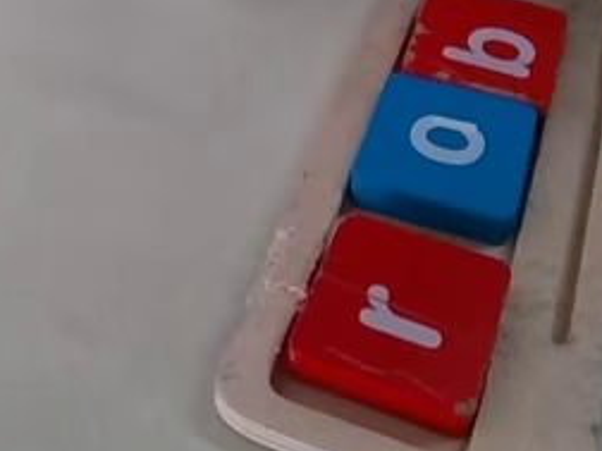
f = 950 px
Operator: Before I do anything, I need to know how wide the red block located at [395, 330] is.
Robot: 3.2 cm
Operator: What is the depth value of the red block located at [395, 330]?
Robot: 16.0 cm
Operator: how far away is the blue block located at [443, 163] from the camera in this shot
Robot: 18.7 cm
